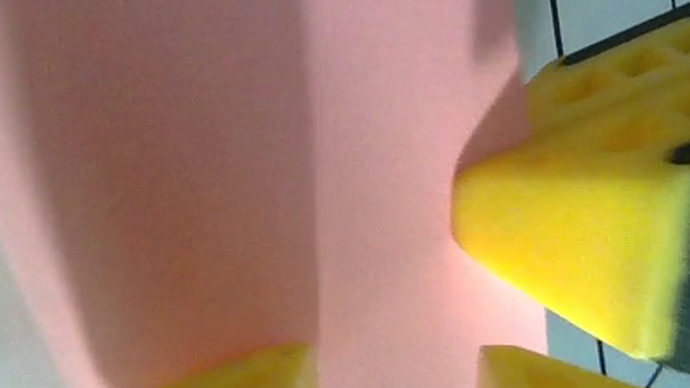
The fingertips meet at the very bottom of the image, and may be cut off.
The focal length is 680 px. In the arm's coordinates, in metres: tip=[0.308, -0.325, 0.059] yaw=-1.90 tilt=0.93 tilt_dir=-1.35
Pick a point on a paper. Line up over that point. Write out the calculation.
Paper: pixel (184, 21)
Where the gripper would land: (197, 308)
Error right in the image ≈ -0.010 m
Error up in the image ≈ 0.051 m
Image right, in the arm's axes = (cos(yaw), sin(yaw)) = (cos(-1.90), sin(-1.90)) = (-0.323, -0.946)
Image up, in the arm's axes = (-sin(yaw), cos(yaw)) = (0.946, -0.323)
Move = error right × image right + error up × image up = -0.010 × (-0.323, -0.946) + 0.051 × (0.946, -0.323) = (0.051, -0.007) m
Target = tip + move = (0.308, -0.325) + (0.051, -0.007) = (0.359, -0.332) m
Distance to move = √(0.051² + (-0.007)²) = 0.051 m
Lined up before the move (within 0.02 m)? 0.051 ≥ 0.02, so no
